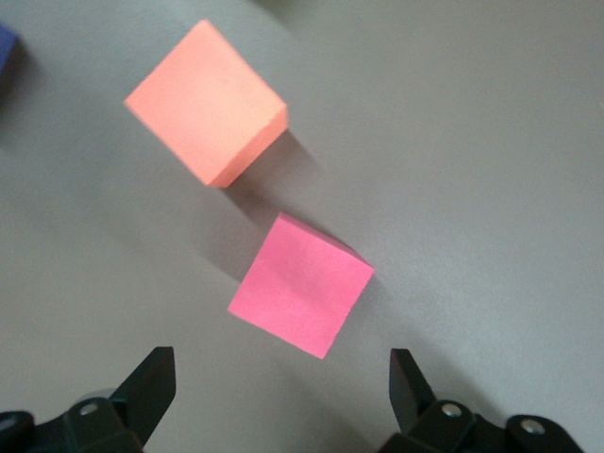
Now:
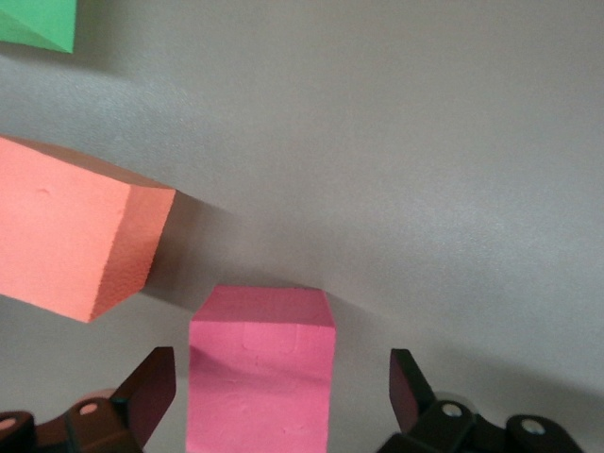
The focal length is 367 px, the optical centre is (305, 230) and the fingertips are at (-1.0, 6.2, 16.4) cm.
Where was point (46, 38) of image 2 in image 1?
out of view
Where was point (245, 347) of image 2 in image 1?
[306, 255]
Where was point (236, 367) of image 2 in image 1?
[293, 265]
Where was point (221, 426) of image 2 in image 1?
[261, 302]
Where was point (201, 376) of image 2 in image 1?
[267, 258]
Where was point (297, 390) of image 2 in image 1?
[327, 302]
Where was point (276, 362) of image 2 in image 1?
[322, 274]
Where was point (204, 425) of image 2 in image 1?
[250, 296]
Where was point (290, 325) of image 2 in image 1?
[344, 253]
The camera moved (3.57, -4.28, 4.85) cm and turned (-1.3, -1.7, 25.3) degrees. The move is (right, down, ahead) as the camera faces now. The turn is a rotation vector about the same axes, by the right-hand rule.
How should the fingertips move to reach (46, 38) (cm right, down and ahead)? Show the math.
Match in image 1: out of view, so can't triangulate
Estimated depth ≈ 17.2 cm
Right of the camera = (x - centre x) × depth / focal length = (46 - 305) × 17.2 / 367 = -12.1 cm
Down from the camera = (y - centre y) × depth / focal length = (38 - 230) × 17.2 / 367 = -9.0 cm
From the fingertips = (right, down, depth) - fingertips = (-12.1, -9.0, 17.2) - (-1.0, 6.2, 16.4) = (-11.1, -15.2, 0.8) cm
Between the fingers? no
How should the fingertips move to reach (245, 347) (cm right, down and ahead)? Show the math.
Match in image 1: (306, 255)
Lens distortion: small
Without the rotation = (306, 255) rotated by (1.3, 1.7, -25.3) degrees = (325, 242)
Shift in y = 242 - 347 = -105 px
Pixels from centre = 242 - 230 = 12 px
Depth = (focal length × move down - pixels from centre × move ahead) / shift = (367 × (-4.28) - 12 × 4.85) / (-105) = (-1570.76 - 58.2) / (-105) = -1628.96 / (-105) = 15.5 cm
Right of the camera = (x - centre x) × depth / focal length = (245 - 305) × 15.5 / 367 = -2.5 cm
Down from the camera = (y - centre y) × depth / focal length = (347 - 230) × 15.5 / 367 = 4.9 cm
From the fingertips = (right, down, depth) - fingertips = (-2.5, 4.9, 15.5) - (-1.0, 6.2, 16.4) = (-1.5, -1.3, -0.9) cm
Between the fingers? maybe
